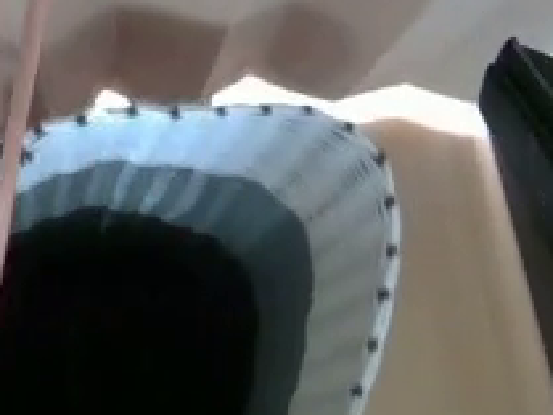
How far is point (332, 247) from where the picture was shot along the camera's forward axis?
775mm

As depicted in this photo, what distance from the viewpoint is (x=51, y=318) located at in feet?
3.029

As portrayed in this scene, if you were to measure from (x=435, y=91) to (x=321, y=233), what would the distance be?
1.446 feet

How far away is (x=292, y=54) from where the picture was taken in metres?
0.921

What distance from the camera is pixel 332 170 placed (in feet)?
2.453

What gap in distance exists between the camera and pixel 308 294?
80.8 cm

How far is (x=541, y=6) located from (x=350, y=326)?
39.4cm

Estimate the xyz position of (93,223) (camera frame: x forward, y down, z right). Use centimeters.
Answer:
(93.6, 1.8, -20.0)

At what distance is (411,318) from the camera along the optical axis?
117.0 centimetres

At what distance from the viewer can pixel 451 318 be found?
1.182m

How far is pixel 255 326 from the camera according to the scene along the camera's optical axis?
928mm

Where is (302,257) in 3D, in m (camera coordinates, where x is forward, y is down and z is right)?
(0.832, 0.045, 0.022)

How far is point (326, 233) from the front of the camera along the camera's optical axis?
0.781 meters

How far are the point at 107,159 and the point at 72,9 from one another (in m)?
0.139

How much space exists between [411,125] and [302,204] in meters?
0.443

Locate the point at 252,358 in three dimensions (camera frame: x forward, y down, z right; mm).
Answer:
(908, 152, -27)
